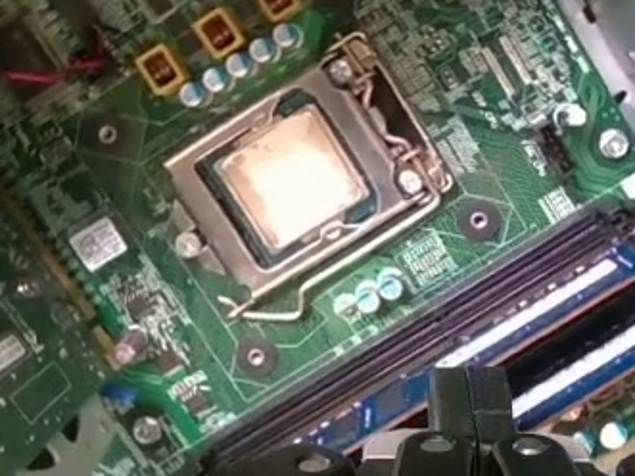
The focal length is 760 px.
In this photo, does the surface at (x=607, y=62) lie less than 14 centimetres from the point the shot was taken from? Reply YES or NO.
NO

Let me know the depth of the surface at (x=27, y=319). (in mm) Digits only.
195

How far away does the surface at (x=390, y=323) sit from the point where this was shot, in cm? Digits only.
21.9

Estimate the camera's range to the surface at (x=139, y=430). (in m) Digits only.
0.230

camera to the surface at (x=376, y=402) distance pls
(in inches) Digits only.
8.1

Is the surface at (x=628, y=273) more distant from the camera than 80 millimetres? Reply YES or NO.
YES

